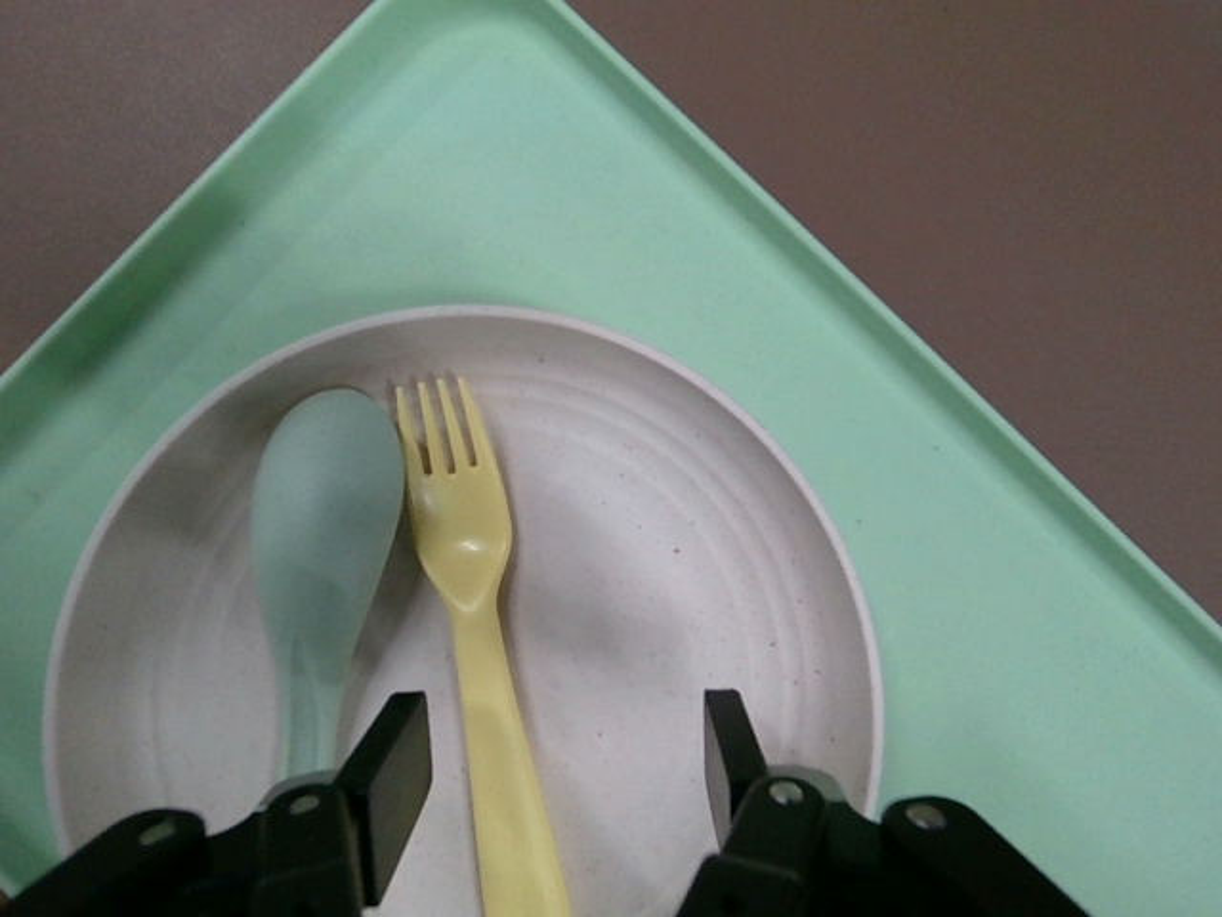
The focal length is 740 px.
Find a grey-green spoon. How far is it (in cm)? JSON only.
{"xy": [321, 535], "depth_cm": 17.3}
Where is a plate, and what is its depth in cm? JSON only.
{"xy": [705, 554], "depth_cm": 20.1}
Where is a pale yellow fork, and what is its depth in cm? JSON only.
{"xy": [472, 631], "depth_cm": 19.0}
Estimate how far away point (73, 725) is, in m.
0.174
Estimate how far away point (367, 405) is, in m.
0.183
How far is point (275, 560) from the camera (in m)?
0.174
